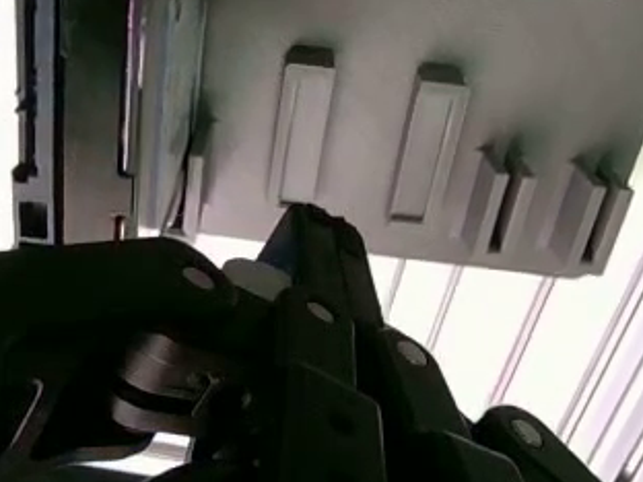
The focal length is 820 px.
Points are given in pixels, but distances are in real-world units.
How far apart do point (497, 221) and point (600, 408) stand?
0.127m

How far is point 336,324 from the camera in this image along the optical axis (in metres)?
0.122

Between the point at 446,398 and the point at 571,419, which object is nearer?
the point at 446,398

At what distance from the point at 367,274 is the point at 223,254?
7.49 inches

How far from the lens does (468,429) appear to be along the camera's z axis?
125 millimetres

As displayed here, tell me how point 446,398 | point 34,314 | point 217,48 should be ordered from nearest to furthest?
point 34,314, point 446,398, point 217,48

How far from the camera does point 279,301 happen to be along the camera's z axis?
122mm

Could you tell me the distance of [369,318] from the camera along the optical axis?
0.136m

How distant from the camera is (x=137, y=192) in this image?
0.540 feet

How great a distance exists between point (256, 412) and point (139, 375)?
0.018m

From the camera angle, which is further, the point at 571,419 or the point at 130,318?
the point at 571,419

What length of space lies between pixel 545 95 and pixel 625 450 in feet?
0.609

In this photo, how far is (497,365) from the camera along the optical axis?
1.208 ft

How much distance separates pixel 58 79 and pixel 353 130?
171 millimetres

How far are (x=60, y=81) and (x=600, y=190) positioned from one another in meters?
0.212

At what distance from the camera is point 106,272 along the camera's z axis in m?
0.106

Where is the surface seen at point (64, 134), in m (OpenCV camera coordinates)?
(-0.048, -0.020, 0.153)

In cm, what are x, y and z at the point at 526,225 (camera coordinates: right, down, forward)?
(8.0, -0.5, 32.9)

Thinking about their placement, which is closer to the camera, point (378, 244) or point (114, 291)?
point (114, 291)

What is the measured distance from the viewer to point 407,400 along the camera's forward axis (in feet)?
0.375

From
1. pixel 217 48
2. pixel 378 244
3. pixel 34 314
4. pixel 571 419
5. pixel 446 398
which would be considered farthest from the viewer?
pixel 571 419

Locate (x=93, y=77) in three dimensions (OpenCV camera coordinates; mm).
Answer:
(-41, -30, 148)

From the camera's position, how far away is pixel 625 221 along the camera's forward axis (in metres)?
0.339
